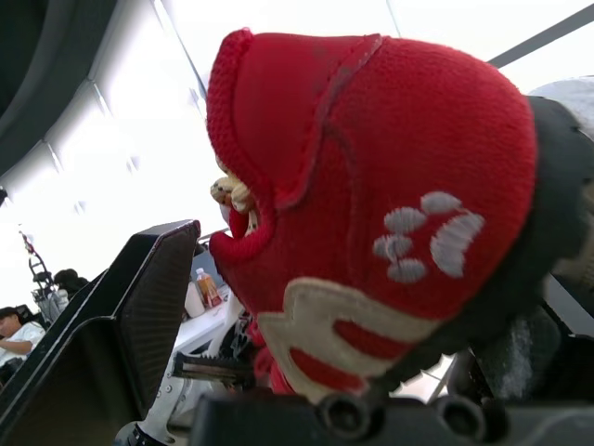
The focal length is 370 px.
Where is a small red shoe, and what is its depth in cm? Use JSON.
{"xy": [382, 152], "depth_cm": 6.8}
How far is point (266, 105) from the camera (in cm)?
7.7
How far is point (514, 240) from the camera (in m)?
0.064
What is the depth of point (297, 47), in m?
0.075
